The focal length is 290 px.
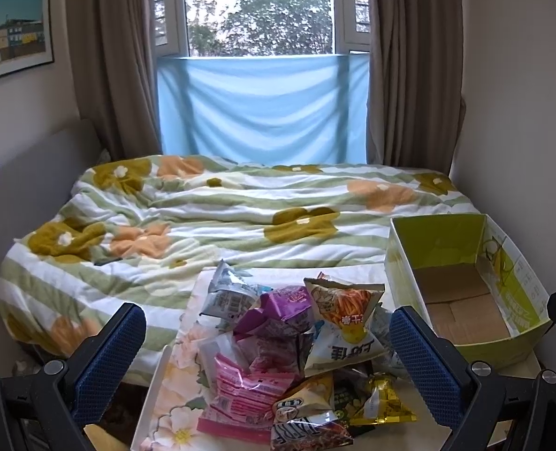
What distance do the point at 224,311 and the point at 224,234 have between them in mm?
602

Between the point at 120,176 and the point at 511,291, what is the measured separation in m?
1.476

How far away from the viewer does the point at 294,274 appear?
2.024 feet

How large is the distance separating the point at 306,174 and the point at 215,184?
43.4cm

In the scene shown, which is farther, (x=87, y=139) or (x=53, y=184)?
(x=87, y=139)

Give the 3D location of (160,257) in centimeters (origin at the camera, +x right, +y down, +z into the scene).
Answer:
(-41.2, 11.2, 95.8)

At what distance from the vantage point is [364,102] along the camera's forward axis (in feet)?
5.116

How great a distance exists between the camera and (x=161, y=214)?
116.1 centimetres

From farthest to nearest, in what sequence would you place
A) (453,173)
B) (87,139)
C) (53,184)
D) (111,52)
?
1. (453,173)
2. (87,139)
3. (111,52)
4. (53,184)

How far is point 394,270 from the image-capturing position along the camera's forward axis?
20.52 inches

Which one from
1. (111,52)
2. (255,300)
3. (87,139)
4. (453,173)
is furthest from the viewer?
(453,173)

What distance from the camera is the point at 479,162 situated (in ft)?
3.962

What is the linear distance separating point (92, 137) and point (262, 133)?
1034 mm

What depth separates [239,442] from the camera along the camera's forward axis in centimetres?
31.8

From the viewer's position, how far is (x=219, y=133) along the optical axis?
65.71 inches

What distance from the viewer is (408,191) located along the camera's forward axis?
3.866 feet

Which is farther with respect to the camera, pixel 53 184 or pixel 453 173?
pixel 453 173

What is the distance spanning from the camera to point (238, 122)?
1.635m

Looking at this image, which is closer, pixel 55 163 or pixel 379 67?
pixel 55 163

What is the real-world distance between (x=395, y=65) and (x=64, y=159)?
1.749 m

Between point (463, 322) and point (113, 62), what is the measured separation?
1.781 m

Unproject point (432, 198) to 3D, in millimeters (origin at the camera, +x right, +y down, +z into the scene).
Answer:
(688, -119, 1158)

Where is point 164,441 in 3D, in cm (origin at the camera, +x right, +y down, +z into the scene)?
(-15.9, 31.1, 30.4)
